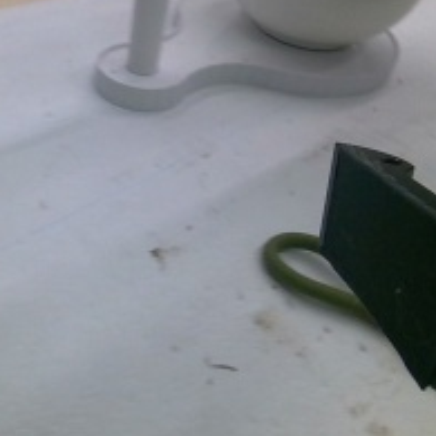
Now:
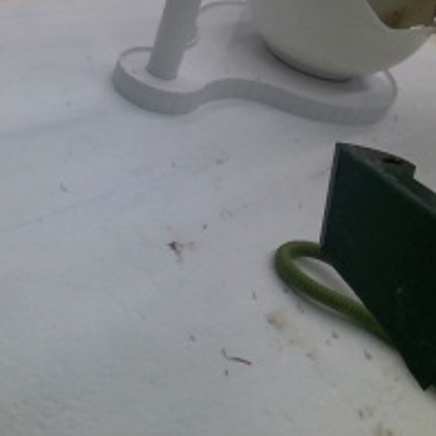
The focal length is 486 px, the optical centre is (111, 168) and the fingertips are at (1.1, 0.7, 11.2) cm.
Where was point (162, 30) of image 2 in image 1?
[135, 25]
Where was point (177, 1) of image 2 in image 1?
out of view
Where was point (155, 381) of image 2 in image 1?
[135, 398]
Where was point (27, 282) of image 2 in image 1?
[8, 307]
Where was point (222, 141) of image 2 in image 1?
[209, 133]
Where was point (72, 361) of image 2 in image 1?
[52, 385]
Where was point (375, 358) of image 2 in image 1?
[370, 350]
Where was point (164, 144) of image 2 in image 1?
[147, 144]
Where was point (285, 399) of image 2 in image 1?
[271, 404]
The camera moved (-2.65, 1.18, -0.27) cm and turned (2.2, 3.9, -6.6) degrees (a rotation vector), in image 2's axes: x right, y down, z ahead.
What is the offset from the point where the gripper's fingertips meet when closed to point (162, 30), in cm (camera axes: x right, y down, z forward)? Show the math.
Same point in image 1: (135, 25)
Lens distortion: small
Corrected for the turn = (135, 25) rotated by (-2.2, -3.9, 6.6) degrees = (117, 47)
Disparity in x = 117 - 162 = -45 px
Pixels from centre = 117 - 111 = 6 px
Depth = (focal length × move right - pixels from centre × move ahead) / disparity = (486 × (-2.65) - 6 × (-0.27)) / (-45) = (-1287.9 - (-1.62)) / (-45) = -1286.28 / (-45) = 28.6 cm
Right of the camera = (x - centre x) × depth / focal length = (162 - 111) × 28.6 / 486 = 3.0 cm
Down from the camera = (y - centre y) × depth / focal length = (30 - 168) × 28.6 / 486 = -8.1 cm
From the fingertips = (right, down, depth) - fingertips = (3.0, -8.1, 28.6) - (1.1, 0.7, 11.2) = (1.9, -8.8, 17.4) cm
Between the fingers? no
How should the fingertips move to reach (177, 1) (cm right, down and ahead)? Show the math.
Same point in image 1: out of view, so can't triangulate
Estimated depth ≈ 27.5 cm
Right of the camera = (x - centre x) × depth / focal length = (177 - 111) × 27.5 / 486 = 3.7 cm
Down from the camera = (y - centre y) × depth / focal length = (1 - 168) × 27.5 / 486 = -9.4 cm
From the fingertips = (right, down, depth) - fingertips = (3.7, -9.4, 27.5) - (1.1, 0.7, 11.2) = (2.6, -10.1, 16.3) cm
Between the fingers? no
